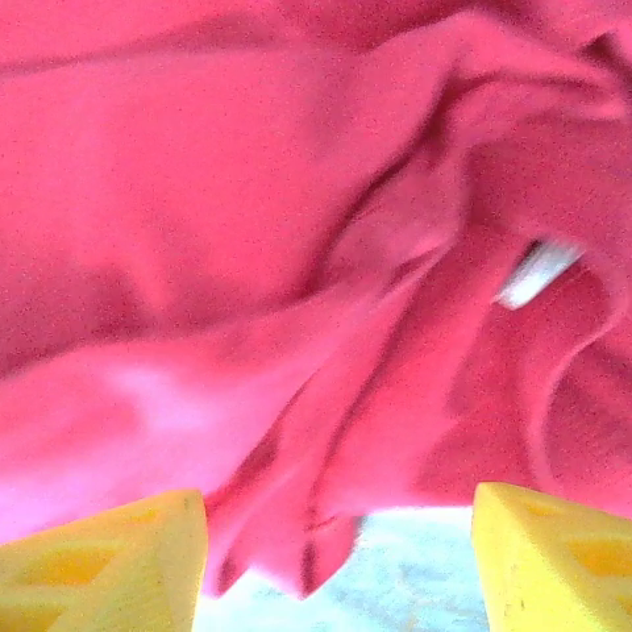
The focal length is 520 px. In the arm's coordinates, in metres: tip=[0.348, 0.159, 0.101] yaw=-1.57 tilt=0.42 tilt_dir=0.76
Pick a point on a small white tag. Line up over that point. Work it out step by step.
Small white tag: at (549, 260)
Spot straight below the gripper: (402, 400)
Gap right in the image ≈ 0.041 m
Gap up in the image ≈ 0.042 m
Image right, in the arm's axes = (cos(yaw), sin(yaw)) = (cos(-1.57), sin(-1.57)) = (0.001, -1.000)
Image up, in the arm's axes = (-sin(yaw), cos(yaw)) = (1.000, 0.001)
Move = gap right × image right + gap up × image up = 0.041 × (0.001, -1.000) + 0.042 × (1.000, 0.001) = (0.042, -0.041) m
Target = tip + move = (0.348, 0.159) + (0.042, -0.041) = (0.390, 0.118) m
Length of the move = √(0.042² + (-0.041)²) = 0.059 m
Lined up already (within 0.02 m)? 0.059 ≥ 0.02, so no
